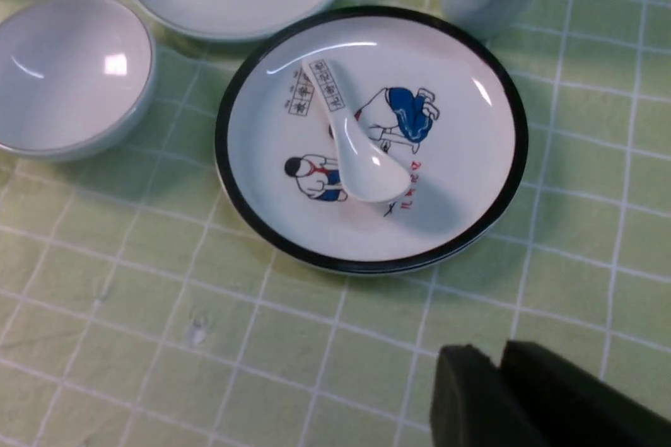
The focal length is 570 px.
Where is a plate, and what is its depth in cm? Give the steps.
Position in the image: (428, 89)
Edge pixels: (215, 140), (527, 140)
Span in pixels = 527 - 215 = 312 px
Actual span ≈ 18.7 cm
Distance from the camera = focal length * actual span / span in pixels = 570 * 18.7 / 312 = 34.2 cm
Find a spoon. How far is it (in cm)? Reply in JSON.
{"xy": [375, 178], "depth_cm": 33.6}
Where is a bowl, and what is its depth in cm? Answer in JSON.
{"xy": [61, 71], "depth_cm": 42.3}
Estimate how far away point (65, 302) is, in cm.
35.3
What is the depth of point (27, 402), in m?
0.332
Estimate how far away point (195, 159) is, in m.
0.381
